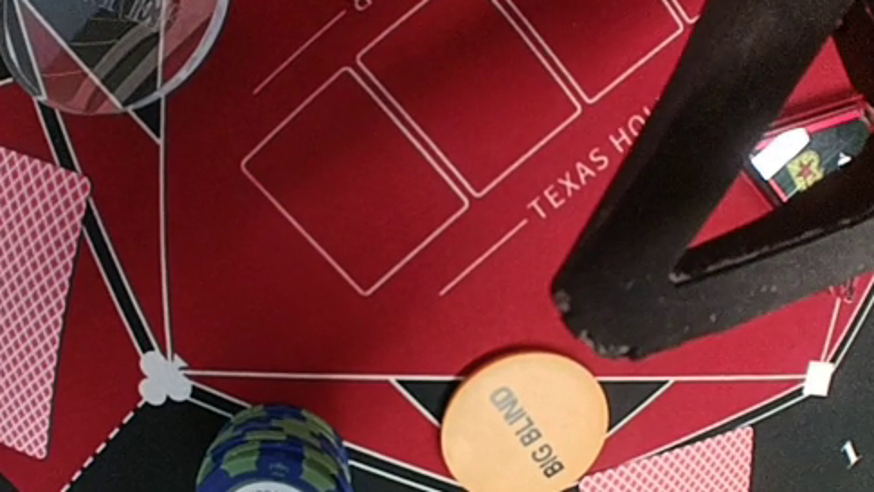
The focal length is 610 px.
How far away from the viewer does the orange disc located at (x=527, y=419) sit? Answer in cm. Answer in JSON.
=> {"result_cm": 16.7}
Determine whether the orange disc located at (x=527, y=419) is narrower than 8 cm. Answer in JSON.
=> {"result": true}
